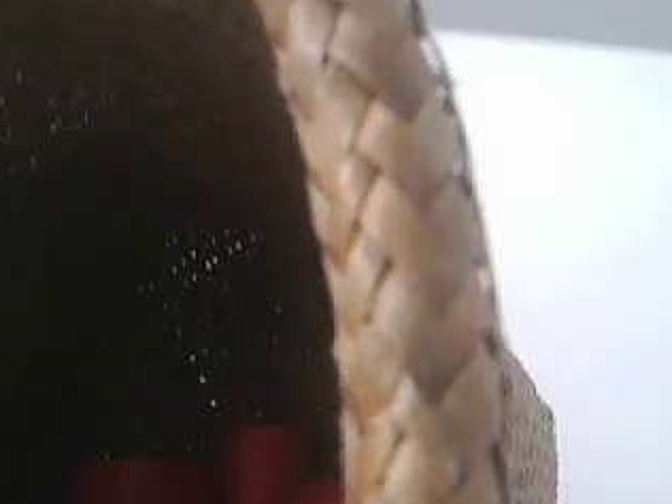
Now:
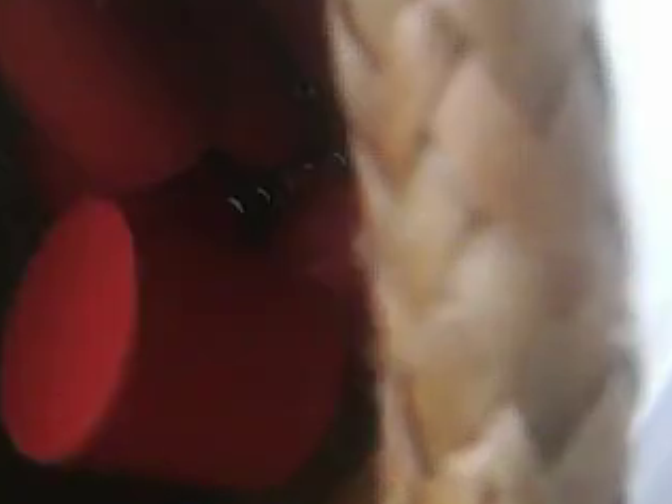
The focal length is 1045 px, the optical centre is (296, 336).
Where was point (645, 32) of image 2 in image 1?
out of view
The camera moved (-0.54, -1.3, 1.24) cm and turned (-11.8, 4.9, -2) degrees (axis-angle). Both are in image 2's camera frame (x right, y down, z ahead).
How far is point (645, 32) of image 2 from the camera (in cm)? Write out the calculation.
Match in image 1: out of view, so can't triangulate
Depth ≈ 48.4 cm
